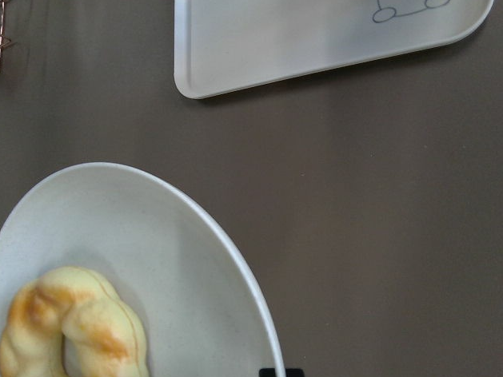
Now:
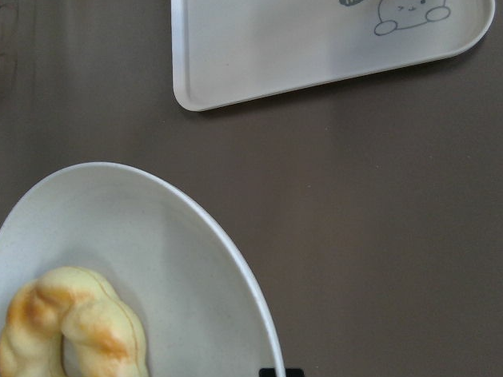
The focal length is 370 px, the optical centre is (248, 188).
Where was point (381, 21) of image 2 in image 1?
[379, 9]
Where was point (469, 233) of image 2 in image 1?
[462, 224]
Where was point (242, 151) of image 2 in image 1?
[240, 138]
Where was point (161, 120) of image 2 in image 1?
[162, 107]
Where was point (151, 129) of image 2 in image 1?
[153, 116]
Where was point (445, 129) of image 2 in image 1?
[441, 118]
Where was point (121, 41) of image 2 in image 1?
[128, 29]
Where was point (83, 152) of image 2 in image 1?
[88, 139]
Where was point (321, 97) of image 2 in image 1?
[319, 85]
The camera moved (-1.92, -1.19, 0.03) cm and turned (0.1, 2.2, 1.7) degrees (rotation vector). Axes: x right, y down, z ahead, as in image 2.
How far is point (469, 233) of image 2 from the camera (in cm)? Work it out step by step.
Match in image 1: (462, 224)
Lens distortion: small
With the camera's turn undone = (462, 224) rotated by (-0.1, -2.2, -1.7) degrees = (444, 218)
Parallax in x = 444 - 469 = -25 px
Pixels from centre = 444 - 248 = 196 px
Depth = (focal length · move right - pixels from centre · move ahead) / parallax = (370 · (-1.92) - 196 · 0.03) / (-25) = (-710.4 - 5.88) / (-25) = -716.28 / (-25) = 28.7 cm
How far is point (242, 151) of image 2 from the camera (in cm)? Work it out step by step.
Match in image 1: (240, 138)
Lens distortion: small
With the camera's turn undone = (240, 138) rotated by (-0.1, -2.2, -1.7) degrees = (224, 139)
Parallax in x = 224 - 242 = -18 px
Pixels from centre = 224 - 248 = -24 px
Depth = (focal length · move right - pixels from centre · move ahead) / parallax = (370 · (-1.92) - (-24) · 0.03) / (-18) = (-710.4 - (-0.72)) / (-18) = -709.68 / (-18) = 39.4 cm
